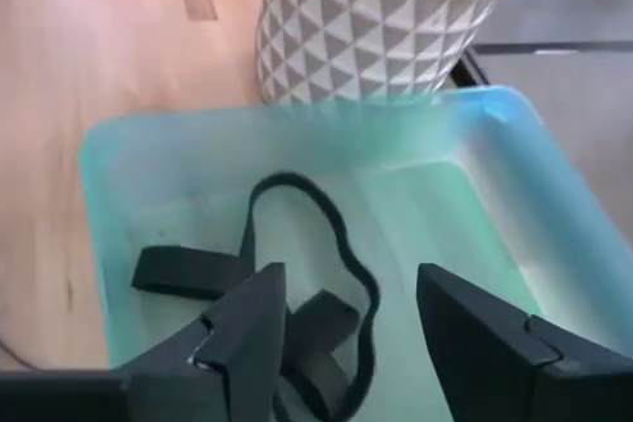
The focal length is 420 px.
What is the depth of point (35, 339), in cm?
18.9
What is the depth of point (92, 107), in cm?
25.6
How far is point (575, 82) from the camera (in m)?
2.032
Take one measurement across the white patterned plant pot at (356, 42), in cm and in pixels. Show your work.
Actual span ≈ 12.5 cm
Edge pixels: (256, 44), (467, 44)
Apparent span = 467 - 256 = 211 px
